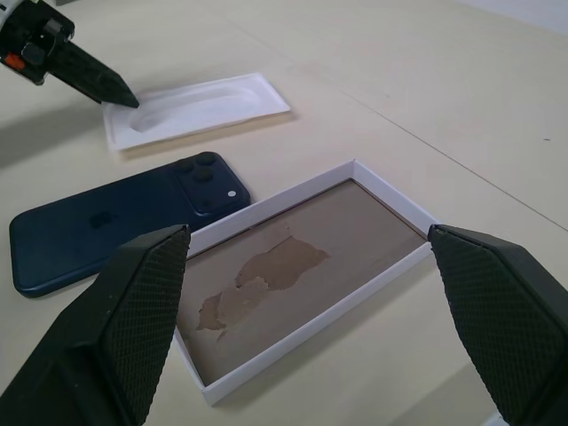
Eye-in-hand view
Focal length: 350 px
Q1. Quick one: depth of the point at (278, 414)?
(1) 10.1cm
(2) 25.5cm
(3) 16.1cm
(4) 40.6cm
A1. 3

Q2. Estimate how far from the lens the point at (429, 185) is.
(1) 10.9cm
(2) 17.1cm
(3) 26.9cm
A2. 3

Q3. Of the point at (72, 304) and the point at (237, 261), which has the smaller depth?
(1) the point at (237, 261)
(2) the point at (72, 304)
A3. 2

Q4. what depth is the point at (297, 274) at
(1) 30.5cm
(2) 15.3cm
(3) 21.6cm
A4. 3

